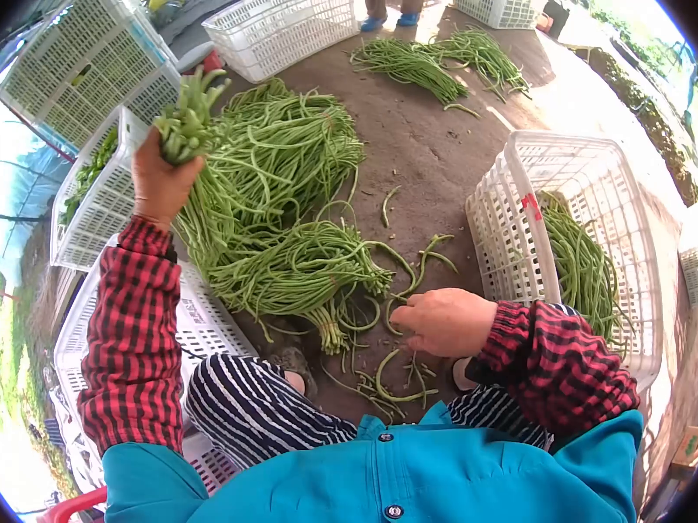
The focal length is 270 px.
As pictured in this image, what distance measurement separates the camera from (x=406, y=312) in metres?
0.285

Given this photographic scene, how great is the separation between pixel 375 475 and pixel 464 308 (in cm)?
17.8

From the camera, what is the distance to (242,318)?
678 mm

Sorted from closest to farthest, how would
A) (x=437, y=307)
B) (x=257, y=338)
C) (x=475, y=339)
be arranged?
(x=475, y=339) → (x=437, y=307) → (x=257, y=338)

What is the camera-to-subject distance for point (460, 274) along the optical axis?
666 mm

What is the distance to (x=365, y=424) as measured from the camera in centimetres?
38.8

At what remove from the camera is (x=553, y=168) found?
50.6 cm

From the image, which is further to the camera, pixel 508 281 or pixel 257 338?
pixel 257 338

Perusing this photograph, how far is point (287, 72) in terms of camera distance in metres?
0.888

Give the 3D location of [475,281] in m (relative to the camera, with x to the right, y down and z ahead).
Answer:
(0.339, 0.054, 0.657)

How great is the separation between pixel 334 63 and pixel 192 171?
3.164 feet

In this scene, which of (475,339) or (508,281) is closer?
(475,339)

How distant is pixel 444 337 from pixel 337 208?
1.802 feet

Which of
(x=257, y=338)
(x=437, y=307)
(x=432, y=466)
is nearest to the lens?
(x=432, y=466)

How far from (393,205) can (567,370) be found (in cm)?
62.3

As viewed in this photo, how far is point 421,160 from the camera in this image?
74.5 cm

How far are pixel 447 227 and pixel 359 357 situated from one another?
42.0cm

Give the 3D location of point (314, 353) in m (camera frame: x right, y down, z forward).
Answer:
(-0.089, 0.242, 0.671)

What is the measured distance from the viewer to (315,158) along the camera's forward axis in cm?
61.9

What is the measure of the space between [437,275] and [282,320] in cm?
42.4

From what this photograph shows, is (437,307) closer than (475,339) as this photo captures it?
No

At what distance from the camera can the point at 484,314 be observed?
0.755ft

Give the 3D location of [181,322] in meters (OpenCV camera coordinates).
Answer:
(-0.358, 0.130, 0.485)
